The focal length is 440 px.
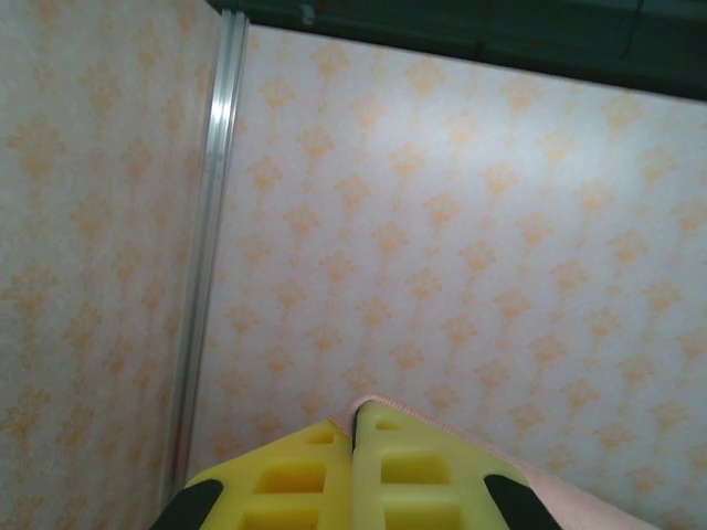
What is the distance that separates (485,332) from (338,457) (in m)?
0.673

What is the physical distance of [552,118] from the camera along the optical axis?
0.630 meters

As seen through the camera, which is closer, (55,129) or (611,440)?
(55,129)

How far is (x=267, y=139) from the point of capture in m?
0.677

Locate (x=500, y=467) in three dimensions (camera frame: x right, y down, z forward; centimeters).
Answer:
(2.2, 2.9, 6.3)

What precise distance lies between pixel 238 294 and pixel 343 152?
0.290m

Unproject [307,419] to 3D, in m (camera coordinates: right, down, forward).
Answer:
(-0.071, 0.269, 0.761)

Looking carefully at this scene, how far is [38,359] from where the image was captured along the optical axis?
0.404m

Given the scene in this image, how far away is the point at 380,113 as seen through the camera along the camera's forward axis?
65.3 cm

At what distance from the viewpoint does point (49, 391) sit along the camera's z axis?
429 mm

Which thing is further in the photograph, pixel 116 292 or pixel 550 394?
pixel 550 394

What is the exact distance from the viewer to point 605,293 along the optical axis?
0.669 metres

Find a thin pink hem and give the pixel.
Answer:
[581, 504]

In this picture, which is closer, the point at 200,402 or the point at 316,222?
the point at 316,222

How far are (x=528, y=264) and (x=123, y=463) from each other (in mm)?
667

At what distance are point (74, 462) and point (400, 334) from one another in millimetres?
472

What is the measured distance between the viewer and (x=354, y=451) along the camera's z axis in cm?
7.1

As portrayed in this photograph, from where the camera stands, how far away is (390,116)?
2.143 ft
